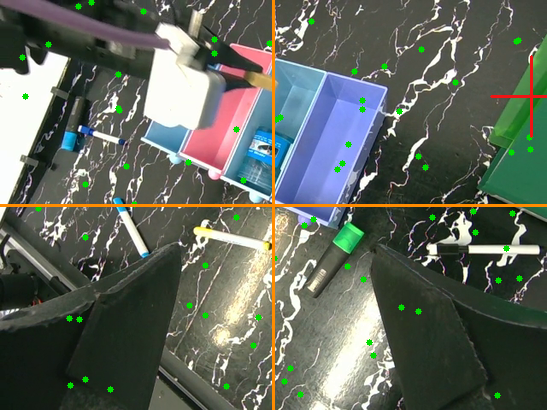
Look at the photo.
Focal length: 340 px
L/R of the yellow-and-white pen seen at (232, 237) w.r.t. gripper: left
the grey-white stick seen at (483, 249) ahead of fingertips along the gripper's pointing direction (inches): 4.8
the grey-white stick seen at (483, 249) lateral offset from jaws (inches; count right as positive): +9.2
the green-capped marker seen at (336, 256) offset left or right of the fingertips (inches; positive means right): +3.0
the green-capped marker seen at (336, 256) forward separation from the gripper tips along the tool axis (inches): 5.7
